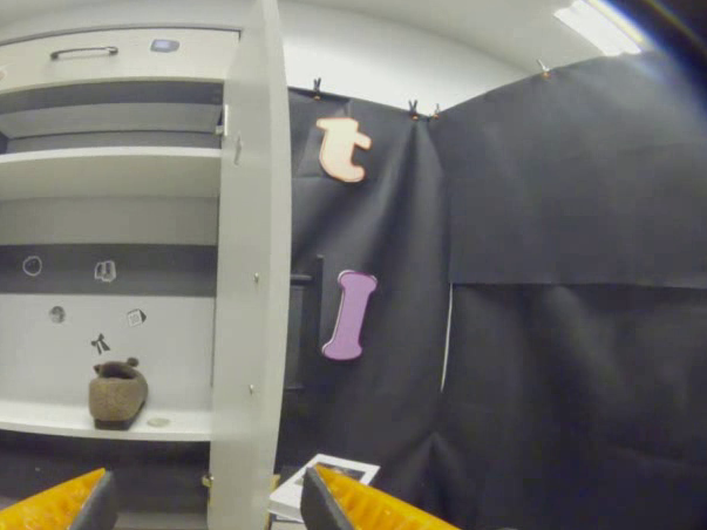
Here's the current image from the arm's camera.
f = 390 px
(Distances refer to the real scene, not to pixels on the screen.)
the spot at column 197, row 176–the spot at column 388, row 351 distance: 84.4 centimetres
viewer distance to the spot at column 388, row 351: 116.6 centimetres
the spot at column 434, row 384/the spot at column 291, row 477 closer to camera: the spot at column 291, row 477
